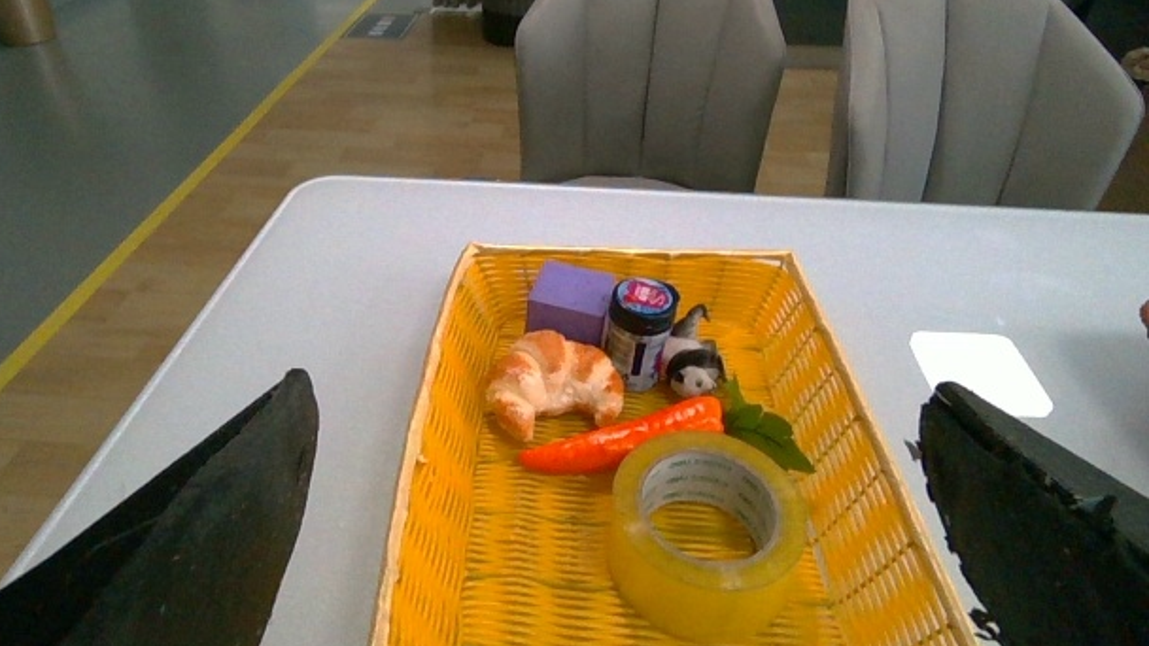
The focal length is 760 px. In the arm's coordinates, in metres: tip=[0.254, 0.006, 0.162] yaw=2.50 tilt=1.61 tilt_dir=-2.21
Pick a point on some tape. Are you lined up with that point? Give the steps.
Tape: at (709, 535)
Going straight down, the gripper lands: below the image
Offset right in the image ~ 0.106 m
Offset up in the image ~ 0.251 m
Image right, in the arm's axes = (cos(yaw), sin(yaw)) = (cos(2.50), sin(2.50)) = (-0.801, 0.598)
Image up, in the arm's axes = (-sin(yaw), cos(yaw)) = (-0.598, -0.801)
Move = offset right * image right + offset up * image up = 0.106 * (-0.801, 0.598) + 0.251 * (-0.598, -0.801) = (-0.235, -0.138) m
Target = tip + move = (0.254, 0.006) + (-0.235, -0.138) = (0.019, -0.132) m
Length of the move = sqrt((-0.235)**2 + (-0.138)**2) = 0.273 m
Lined up (within 0.02 m)? 0.273 >= 0.02, so no
